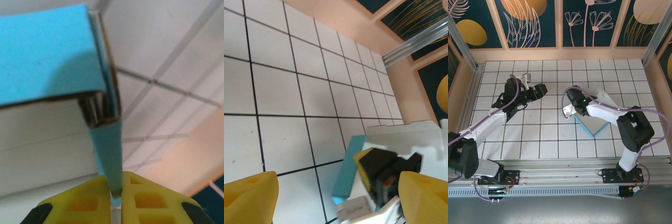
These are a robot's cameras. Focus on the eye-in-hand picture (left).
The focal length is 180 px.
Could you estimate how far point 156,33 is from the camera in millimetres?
146

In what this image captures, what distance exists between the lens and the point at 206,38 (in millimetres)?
189

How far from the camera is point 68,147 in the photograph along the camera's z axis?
0.202 m

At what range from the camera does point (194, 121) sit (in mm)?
396

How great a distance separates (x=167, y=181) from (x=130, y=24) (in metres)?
0.459

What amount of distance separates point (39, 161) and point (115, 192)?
141 millimetres

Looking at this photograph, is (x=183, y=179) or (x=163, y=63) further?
(x=183, y=179)

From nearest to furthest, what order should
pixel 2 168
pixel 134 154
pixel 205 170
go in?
pixel 2 168, pixel 134 154, pixel 205 170

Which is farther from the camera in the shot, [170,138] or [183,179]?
[183,179]

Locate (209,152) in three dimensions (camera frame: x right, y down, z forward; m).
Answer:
(0.227, 0.095, 0.426)

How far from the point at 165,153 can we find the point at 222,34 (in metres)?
0.337

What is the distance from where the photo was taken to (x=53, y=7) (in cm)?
9.4

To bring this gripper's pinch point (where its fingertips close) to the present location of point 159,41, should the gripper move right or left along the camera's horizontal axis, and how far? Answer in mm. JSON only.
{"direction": "right", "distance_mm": 39}

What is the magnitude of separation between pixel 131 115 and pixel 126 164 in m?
0.172

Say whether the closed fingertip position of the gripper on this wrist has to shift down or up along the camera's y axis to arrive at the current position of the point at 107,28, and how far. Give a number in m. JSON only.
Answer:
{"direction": "up", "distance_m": 0.090}

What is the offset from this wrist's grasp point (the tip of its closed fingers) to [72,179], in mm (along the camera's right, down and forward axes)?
(-60, 68, 185)

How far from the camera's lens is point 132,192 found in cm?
6.9

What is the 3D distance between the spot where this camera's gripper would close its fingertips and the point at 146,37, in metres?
0.109

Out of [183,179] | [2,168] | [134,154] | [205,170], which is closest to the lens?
[2,168]

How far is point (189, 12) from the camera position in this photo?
0.149 metres

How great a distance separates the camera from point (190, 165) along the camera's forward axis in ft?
1.485

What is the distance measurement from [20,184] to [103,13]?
189mm

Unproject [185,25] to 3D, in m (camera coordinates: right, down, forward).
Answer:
(0.062, -0.074, 0.157)

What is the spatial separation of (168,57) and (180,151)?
0.353 meters

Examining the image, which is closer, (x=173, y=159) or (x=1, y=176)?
(x=1, y=176)

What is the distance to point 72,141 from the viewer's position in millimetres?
197

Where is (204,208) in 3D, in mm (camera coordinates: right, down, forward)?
(216, 225, 426)
